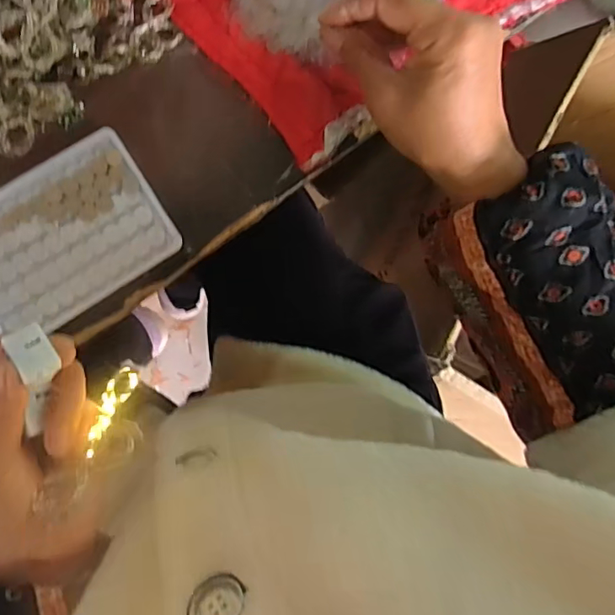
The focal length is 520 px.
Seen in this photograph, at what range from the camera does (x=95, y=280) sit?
0.323m

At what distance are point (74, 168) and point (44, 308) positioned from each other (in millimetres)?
93

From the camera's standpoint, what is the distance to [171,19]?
325mm

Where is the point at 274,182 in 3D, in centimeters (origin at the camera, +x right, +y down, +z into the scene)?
(-2.5, -8.9, 35.5)

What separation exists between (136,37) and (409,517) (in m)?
0.311

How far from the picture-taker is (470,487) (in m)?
0.239

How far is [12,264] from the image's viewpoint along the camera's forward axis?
30.7 cm

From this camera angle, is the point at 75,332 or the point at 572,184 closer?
the point at 572,184

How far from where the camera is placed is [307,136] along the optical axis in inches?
13.86

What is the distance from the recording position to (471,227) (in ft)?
1.003

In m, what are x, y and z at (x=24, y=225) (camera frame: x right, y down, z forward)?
(-0.182, -0.053, 0.306)

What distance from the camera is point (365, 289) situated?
531 mm

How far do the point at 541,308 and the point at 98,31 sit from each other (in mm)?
325

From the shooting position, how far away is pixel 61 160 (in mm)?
310

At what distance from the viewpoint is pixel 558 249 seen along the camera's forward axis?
0.305m

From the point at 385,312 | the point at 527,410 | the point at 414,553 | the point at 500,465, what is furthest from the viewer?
the point at 385,312

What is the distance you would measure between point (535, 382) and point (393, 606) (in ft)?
0.608

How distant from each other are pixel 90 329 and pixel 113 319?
0.016m

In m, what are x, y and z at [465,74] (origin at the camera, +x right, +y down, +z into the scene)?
(0.079, -0.122, 0.269)

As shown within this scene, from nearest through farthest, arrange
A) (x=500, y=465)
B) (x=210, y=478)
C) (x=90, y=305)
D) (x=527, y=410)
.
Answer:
(x=500, y=465), (x=210, y=478), (x=90, y=305), (x=527, y=410)

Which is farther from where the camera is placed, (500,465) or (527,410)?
(527,410)

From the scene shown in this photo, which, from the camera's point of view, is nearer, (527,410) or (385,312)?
(527,410)

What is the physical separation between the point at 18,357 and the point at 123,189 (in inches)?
5.16
